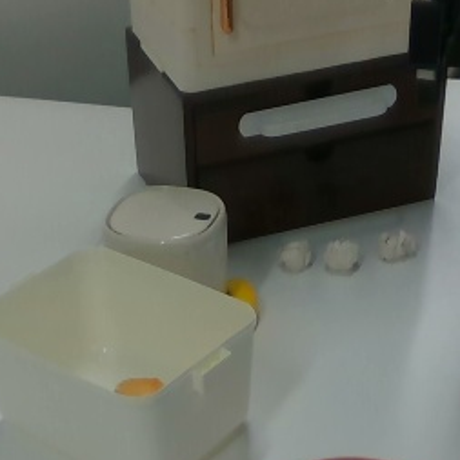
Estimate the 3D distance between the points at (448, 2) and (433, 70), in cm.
6.0
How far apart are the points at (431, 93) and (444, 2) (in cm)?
8.3
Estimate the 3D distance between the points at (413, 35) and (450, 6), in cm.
5.0
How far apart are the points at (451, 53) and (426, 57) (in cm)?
12.2
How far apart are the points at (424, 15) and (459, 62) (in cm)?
14.2
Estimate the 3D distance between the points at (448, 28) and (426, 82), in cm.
5.2
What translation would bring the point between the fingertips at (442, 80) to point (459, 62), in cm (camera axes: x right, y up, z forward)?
2.3, 2.5, 2.7
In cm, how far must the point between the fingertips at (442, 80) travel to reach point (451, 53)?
4.5
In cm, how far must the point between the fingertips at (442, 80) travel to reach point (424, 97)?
5.6
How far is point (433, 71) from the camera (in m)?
1.036
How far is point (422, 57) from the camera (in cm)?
101.7
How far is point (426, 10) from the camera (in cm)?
99.4
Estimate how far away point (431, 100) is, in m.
1.061
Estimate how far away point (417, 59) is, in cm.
101.8
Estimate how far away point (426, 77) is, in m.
1.045
